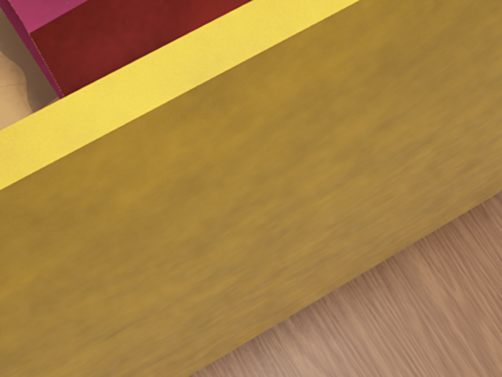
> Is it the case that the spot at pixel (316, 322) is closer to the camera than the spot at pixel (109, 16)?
no
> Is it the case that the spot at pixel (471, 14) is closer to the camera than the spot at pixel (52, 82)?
yes
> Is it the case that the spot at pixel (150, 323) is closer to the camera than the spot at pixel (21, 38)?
yes
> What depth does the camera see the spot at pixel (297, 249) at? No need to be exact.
745 mm
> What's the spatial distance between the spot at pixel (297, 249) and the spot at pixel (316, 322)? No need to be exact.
664 mm
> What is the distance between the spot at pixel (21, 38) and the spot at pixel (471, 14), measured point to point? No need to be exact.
518 mm
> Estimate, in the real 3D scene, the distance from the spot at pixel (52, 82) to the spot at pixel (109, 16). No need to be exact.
274 mm
